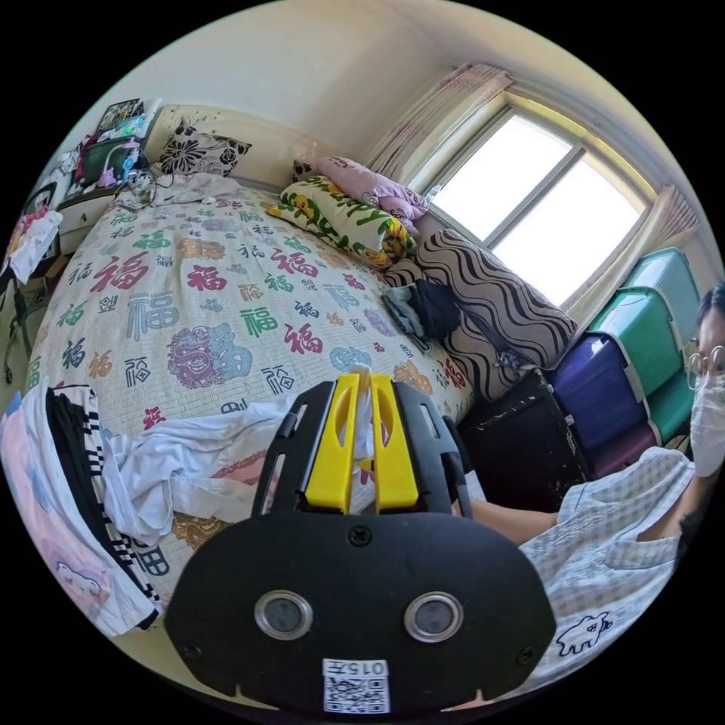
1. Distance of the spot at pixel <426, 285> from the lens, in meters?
roughly 1.087 meters
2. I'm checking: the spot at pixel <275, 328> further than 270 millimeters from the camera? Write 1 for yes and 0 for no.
1
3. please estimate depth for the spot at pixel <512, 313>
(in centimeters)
roughly 100.0 centimeters
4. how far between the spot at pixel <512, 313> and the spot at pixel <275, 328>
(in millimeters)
roughly 1179 millimeters
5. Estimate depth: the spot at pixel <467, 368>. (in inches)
roughly 45.3 inches
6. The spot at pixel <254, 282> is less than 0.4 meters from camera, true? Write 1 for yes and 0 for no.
0
